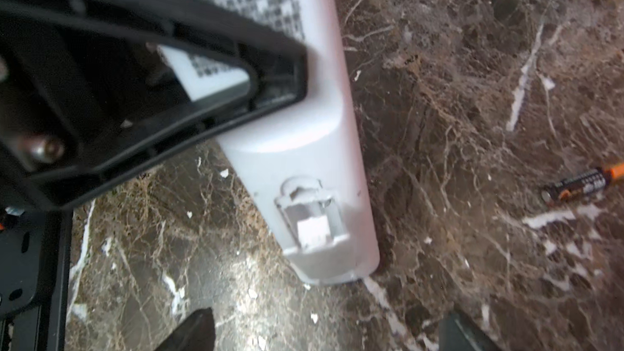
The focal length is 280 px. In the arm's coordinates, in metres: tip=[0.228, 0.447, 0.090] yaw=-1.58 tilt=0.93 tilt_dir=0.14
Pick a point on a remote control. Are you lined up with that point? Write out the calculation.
Remote control: pixel (308, 146)
Where the gripper would land if lowered vertically: (347, 320)
Gap right in the image ≈ 0.001 m
Gap up in the image ≈ 0.051 m
Image right, in the arm's axes = (cos(yaw), sin(yaw)) = (cos(-1.58), sin(-1.58)) = (-0.009, -1.000)
Image up, in the arm's axes = (-sin(yaw), cos(yaw)) = (1.000, -0.009)
Move = gap right · image right + gap up · image up = 0.001 · (-0.009, -1.000) + 0.051 · (1.000, -0.009) = (0.051, -0.001) m
Goal = tip + move = (0.228, 0.447) + (0.051, -0.001) = (0.279, 0.446) m
Length of the move = √(0.051² + (-0.001)²) = 0.051 m
Lined up (within 0.02 m)? 0.051 ≥ 0.02, so no
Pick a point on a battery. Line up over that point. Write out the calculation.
Battery: pixel (586, 184)
Where the gripper would land if lowered vertically: (347, 320)
Gap right in the image ≈ 0.132 m
Gap up in the image ≈ 0.060 m
Image right, in the arm's axes = (cos(yaw), sin(yaw)) = (cos(-1.58), sin(-1.58)) = (-0.009, -1.000)
Image up, in the arm's axes = (-sin(yaw), cos(yaw)) = (1.000, -0.009)
Move = gap right · image right + gap up · image up = 0.132 · (-0.009, -1.000) + 0.060 · (1.000, -0.009) = (0.059, -0.133) m
Goal = tip + move = (0.228, 0.447) + (0.059, -0.133) = (0.287, 0.314) m
Length of the move = √(0.059² + (-0.133)²) = 0.145 m
Lined up already (within 0.02 m)? 0.145 ≥ 0.02, so no
